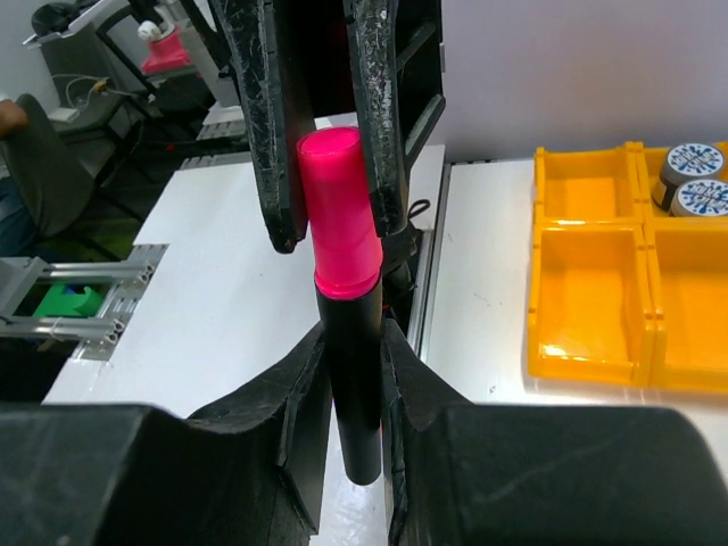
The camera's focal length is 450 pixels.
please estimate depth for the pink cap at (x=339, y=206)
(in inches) 3.8 inches
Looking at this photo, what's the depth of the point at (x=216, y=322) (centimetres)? 69.7 centimetres
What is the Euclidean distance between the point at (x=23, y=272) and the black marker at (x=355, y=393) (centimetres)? 97.9 centimetres
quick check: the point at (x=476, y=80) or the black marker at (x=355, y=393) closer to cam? The black marker at (x=355, y=393)
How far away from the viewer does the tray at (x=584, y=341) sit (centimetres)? 52.7 centimetres
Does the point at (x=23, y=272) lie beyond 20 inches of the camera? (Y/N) Y
